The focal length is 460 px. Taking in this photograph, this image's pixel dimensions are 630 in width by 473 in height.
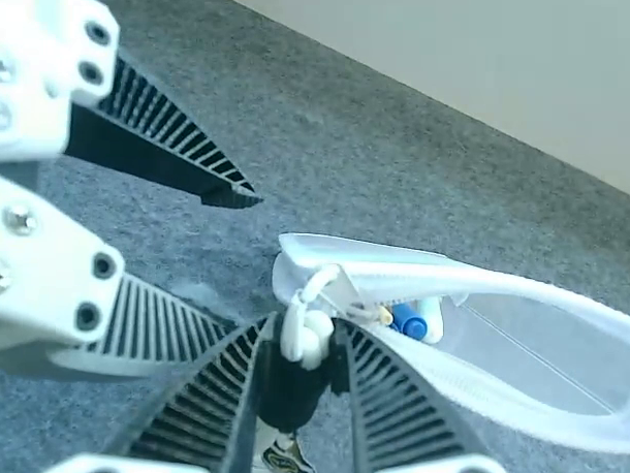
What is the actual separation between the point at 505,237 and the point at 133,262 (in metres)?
0.29

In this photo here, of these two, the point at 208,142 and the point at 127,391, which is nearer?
the point at 208,142

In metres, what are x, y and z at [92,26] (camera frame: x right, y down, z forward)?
(-0.058, -0.055, 0.125)

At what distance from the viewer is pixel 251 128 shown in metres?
0.40

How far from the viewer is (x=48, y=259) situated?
3.93 inches

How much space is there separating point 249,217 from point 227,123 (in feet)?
0.33

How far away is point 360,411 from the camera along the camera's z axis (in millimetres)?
90

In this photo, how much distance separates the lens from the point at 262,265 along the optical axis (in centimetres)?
31.7

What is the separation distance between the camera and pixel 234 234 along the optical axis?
0.33 meters

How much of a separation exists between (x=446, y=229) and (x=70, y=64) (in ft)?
1.02

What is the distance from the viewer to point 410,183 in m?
0.40

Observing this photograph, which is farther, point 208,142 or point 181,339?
point 208,142

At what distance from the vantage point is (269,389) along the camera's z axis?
12.2cm

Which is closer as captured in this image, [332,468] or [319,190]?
[332,468]

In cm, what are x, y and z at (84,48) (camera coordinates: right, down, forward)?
(-5.8, -4.8, 12.0)

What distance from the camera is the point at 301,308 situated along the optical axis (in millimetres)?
126

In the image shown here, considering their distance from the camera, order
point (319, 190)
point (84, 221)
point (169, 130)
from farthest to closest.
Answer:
1. point (319, 190)
2. point (84, 221)
3. point (169, 130)

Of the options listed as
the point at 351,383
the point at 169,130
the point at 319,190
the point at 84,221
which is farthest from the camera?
the point at 319,190

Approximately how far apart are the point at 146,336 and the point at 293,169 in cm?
27.5

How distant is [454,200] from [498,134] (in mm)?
124

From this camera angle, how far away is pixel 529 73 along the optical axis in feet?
1.41

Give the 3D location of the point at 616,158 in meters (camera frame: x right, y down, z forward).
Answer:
(0.294, -0.076, 0.446)

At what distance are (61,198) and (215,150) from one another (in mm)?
203
